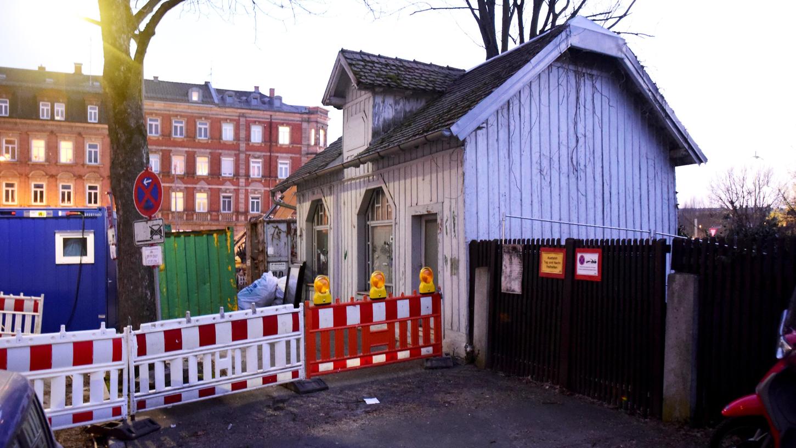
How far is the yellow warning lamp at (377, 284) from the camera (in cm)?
871.1
